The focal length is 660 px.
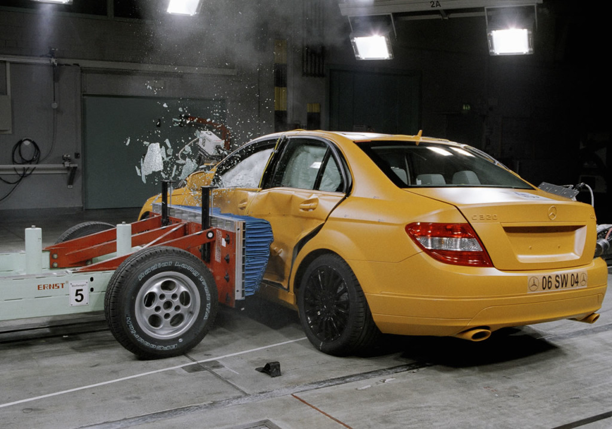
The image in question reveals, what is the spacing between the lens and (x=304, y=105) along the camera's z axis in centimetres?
1686

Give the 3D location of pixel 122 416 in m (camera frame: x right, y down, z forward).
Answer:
(-0.93, 1.02, 3.33)

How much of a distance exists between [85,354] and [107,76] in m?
11.1

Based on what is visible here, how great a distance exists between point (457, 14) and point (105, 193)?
8515 mm

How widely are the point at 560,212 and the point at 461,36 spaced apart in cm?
1692

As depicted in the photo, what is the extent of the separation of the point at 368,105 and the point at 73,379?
50.0ft

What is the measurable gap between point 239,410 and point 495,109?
19.3 meters

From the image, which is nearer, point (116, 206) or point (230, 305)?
point (230, 305)

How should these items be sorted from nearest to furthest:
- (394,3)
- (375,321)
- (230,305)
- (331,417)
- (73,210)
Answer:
(331,417), (375,321), (230,305), (394,3), (73,210)

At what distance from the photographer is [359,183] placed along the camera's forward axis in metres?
4.34

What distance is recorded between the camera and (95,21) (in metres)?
14.2

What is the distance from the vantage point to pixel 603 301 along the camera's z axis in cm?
616

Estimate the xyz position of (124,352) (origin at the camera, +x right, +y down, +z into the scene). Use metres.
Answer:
(-1.23, 0.93, 4.46)

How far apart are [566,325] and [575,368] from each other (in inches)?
44.6

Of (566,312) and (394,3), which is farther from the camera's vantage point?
(394,3)

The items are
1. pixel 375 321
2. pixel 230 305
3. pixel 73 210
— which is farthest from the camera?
pixel 73 210

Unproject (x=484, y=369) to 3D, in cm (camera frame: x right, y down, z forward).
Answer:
(114, 98, 418)

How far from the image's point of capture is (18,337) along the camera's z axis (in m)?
4.82

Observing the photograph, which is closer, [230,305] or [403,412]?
[403,412]

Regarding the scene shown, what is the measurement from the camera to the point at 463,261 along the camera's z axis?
12.3 ft

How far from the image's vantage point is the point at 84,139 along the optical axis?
1434 cm

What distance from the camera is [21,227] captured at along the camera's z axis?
11.4 meters

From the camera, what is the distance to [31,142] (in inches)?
539
